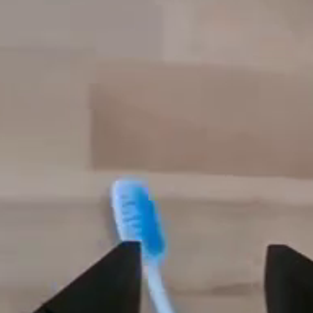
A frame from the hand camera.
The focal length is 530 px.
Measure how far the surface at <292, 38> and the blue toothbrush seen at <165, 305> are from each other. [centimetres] ~12.7 centimetres
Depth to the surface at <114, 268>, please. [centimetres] The surface at <114, 268> sits about 8.9 centimetres away.
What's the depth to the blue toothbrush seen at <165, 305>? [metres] Around 0.194 metres.
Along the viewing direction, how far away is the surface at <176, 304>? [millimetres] Estimated at 197 millimetres.
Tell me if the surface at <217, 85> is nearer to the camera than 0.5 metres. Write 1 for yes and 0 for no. 1
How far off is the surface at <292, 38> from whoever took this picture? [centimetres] I'd say 23.2 centimetres.
